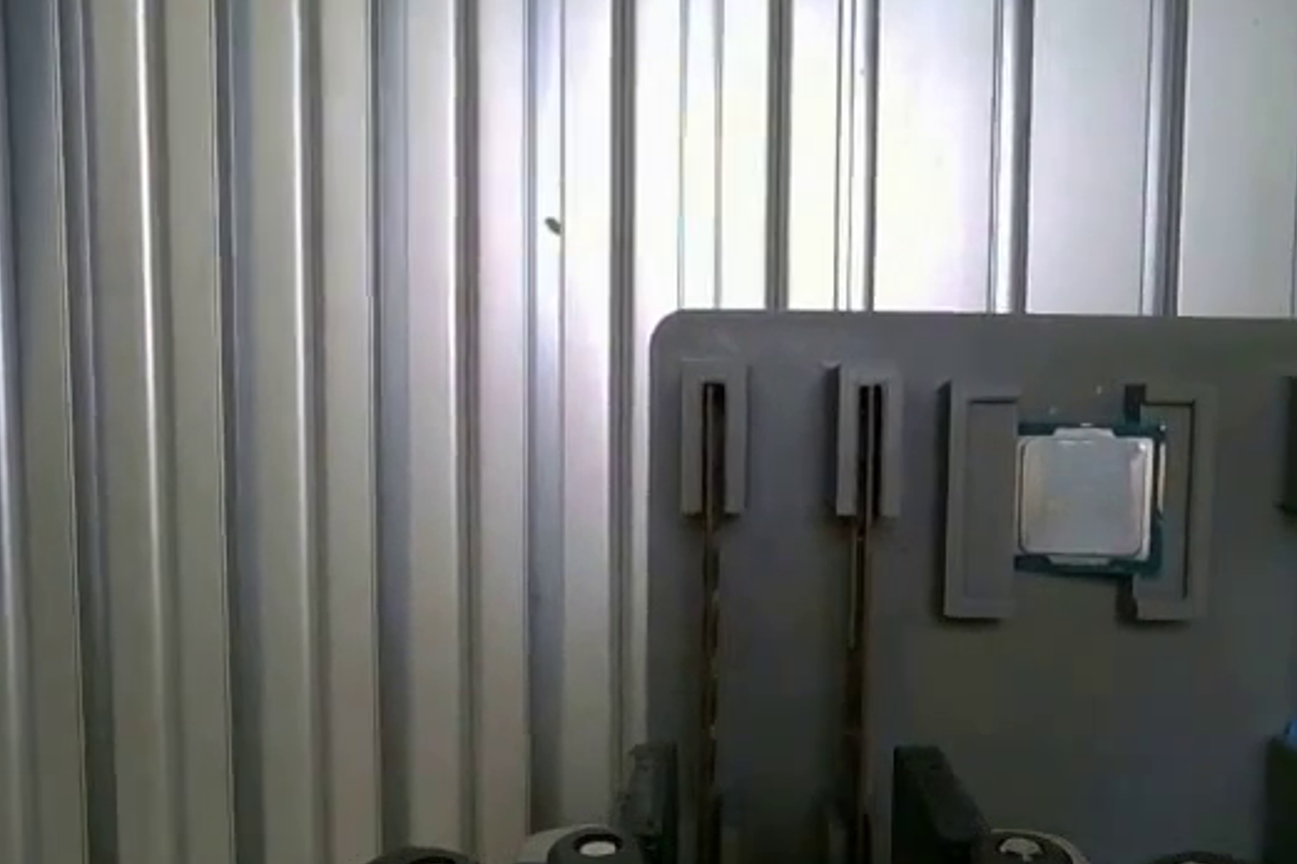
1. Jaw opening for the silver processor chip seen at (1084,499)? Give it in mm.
31 mm
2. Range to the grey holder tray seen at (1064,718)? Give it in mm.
251 mm
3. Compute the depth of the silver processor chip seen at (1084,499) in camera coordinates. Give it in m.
0.239 m
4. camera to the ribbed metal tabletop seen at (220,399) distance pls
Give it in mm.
255 mm
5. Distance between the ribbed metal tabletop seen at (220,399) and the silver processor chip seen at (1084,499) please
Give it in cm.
22.1 cm
